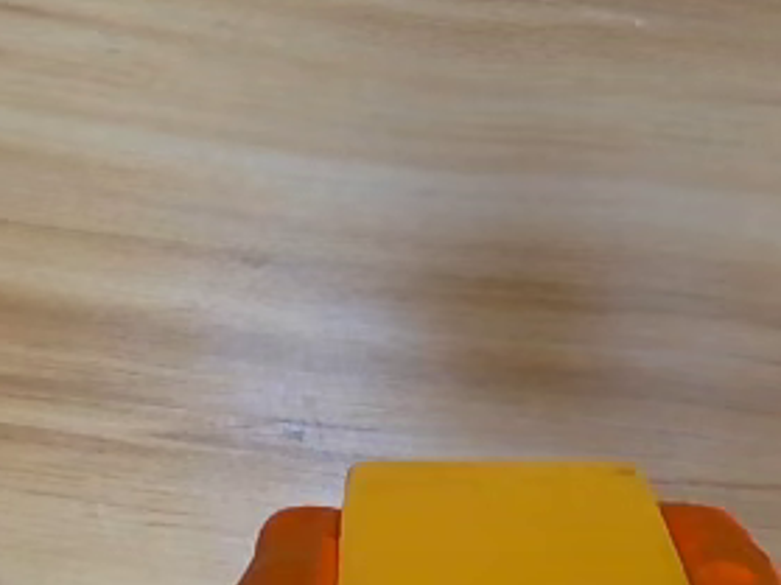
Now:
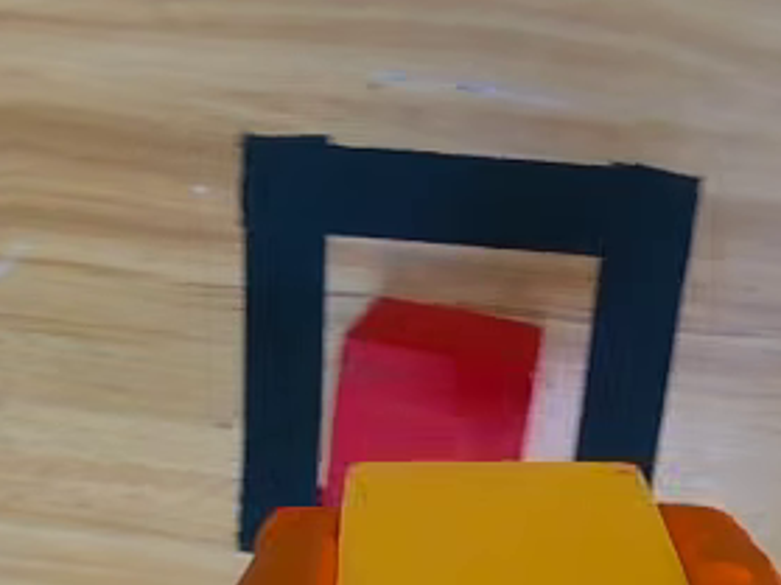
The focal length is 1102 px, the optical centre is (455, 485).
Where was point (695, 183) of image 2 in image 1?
out of view
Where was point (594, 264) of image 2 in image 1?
out of view
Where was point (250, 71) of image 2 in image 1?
out of view
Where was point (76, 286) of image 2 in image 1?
out of view
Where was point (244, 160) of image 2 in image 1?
out of view
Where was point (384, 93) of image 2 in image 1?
out of view
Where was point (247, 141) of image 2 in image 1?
out of view
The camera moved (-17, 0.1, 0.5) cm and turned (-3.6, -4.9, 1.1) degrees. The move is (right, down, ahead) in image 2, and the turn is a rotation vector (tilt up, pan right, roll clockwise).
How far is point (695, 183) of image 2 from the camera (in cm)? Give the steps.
Match in image 1: out of view, so can't triangulate
Depth by eye: about 24.0 cm
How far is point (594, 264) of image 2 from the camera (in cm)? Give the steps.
Match in image 1: out of view, so can't triangulate
Depth by eye: about 24.9 cm
